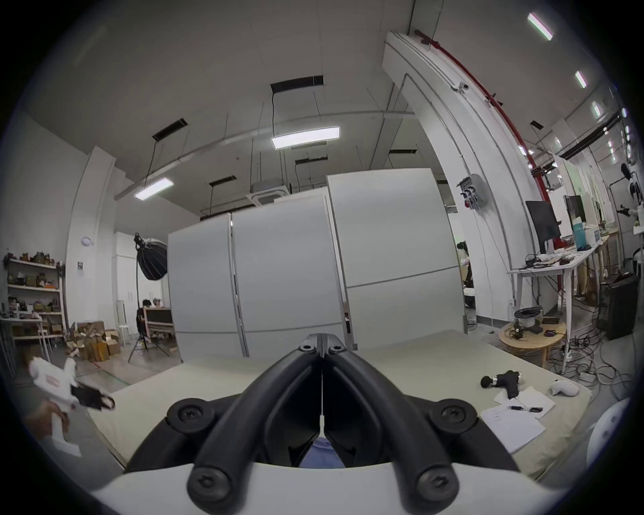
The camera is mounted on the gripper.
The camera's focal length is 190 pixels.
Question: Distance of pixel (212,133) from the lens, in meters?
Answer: I'd say 4.073 meters.

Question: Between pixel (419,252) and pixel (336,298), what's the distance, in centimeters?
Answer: That's roughly 88.1 centimeters.

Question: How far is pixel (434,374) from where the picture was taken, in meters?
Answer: Looks like 0.658 meters.

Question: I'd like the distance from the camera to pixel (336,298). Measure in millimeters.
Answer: 1640 millimeters.

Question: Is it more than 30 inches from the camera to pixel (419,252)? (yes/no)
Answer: Yes.

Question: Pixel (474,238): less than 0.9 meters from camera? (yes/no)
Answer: No.

